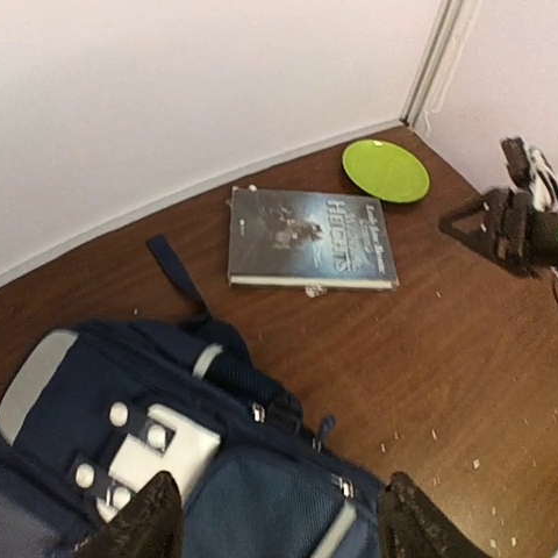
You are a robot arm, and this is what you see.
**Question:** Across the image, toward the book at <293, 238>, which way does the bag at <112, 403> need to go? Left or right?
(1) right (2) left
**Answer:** 1

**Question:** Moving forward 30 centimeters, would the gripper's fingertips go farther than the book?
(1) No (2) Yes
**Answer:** 1

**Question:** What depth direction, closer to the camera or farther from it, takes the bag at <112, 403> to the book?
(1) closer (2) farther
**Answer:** 2

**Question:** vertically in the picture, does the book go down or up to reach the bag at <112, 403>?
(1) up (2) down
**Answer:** 2

